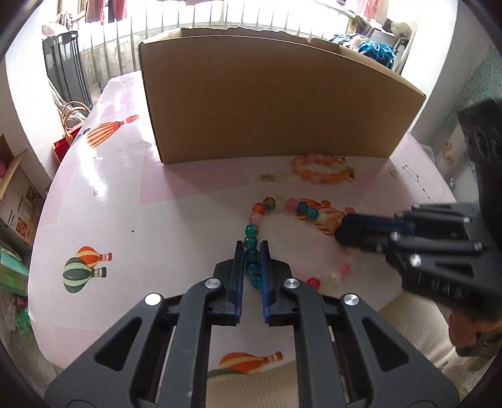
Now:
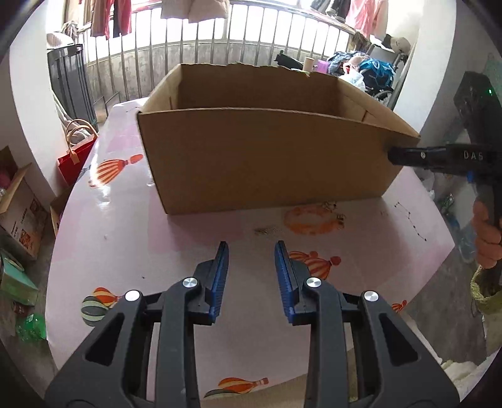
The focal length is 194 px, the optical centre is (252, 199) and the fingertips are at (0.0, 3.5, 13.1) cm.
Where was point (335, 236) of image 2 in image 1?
[346, 187]
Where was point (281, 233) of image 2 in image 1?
[289, 180]
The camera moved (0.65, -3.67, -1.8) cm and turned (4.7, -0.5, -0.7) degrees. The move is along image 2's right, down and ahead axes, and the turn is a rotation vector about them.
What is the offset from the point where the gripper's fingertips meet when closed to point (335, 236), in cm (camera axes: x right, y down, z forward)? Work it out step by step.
In image 1: (346, 187)
Lens distortion: too large to triangulate
Depth ≈ 19.8 cm
Right of the camera ≈ 9.2 cm
Down from the camera ≈ 4.0 cm
From the fingertips = (right, down, depth) - fingertips = (9.2, 4.0, 19.8) - (0.0, 3.5, 13.1) = (9.2, 0.5, 6.7) cm
Between the fingers? no
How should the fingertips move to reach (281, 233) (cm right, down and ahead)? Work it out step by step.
In image 1: (289, 180)
Lens distortion: small
With the camera's turn undone = (289, 180) rotated by (-4.7, 0.5, 0.7) degrees = (291, 196)
Shift in y = 196 - 233 = -37 px
Pixels from centre = 196 - 199 = -3 px
Depth = (focal length * move down - pixels from centre * move ahead) / shift = (194 * (-3.67) - (-3) * (-1.8)) / (-37) = (-711.98 - 5.4) / (-37) = -717.38 / (-37) = 19.4 cm
Right of the camera = (x - centre x) * depth / focal length = (281 - 252) * 19.4 / 194 = 2.9 cm
Down from the camera = (y - centre y) * depth / focal length = (233 - 199) * 19.4 / 194 = 3.4 cm
From the fingertips = (right, down, depth) - fingertips = (2.9, 3.4, 19.4) - (0.0, 3.5, 13.1) = (2.9, -0.1, 6.3) cm
Between the fingers? no
